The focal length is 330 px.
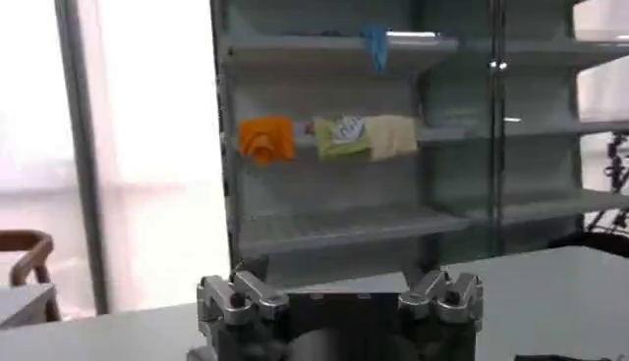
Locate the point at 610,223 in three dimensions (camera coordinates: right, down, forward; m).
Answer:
(1.775, 0.232, 1.936)

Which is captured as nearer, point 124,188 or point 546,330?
point 546,330

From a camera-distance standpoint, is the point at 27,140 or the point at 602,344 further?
the point at 27,140

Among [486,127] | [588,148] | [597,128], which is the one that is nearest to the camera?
[486,127]

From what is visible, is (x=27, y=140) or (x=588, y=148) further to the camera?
(x=588, y=148)

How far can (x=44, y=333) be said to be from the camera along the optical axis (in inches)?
19.59

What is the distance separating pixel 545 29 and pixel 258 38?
1284 millimetres

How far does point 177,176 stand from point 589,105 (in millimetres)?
2389

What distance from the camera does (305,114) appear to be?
1.504m

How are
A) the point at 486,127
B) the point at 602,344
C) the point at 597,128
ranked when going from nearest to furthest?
1. the point at 602,344
2. the point at 486,127
3. the point at 597,128

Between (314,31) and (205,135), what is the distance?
27.60 inches

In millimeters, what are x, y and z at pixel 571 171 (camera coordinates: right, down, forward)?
(1412, -74, 1773)

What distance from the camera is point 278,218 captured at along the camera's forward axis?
4.687 feet

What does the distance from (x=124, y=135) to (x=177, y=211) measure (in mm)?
436

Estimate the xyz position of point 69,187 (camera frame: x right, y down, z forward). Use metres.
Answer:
(-1.166, 0.015, 1.523)

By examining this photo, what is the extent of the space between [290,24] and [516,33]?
99.1 centimetres

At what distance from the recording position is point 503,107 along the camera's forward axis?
1.173m

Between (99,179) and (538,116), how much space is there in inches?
90.53

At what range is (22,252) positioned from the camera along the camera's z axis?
143.7 centimetres

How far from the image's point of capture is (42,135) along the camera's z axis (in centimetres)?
148.5

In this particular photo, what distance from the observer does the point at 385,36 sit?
4.009ft

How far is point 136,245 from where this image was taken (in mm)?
1585

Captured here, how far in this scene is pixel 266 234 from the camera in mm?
1203
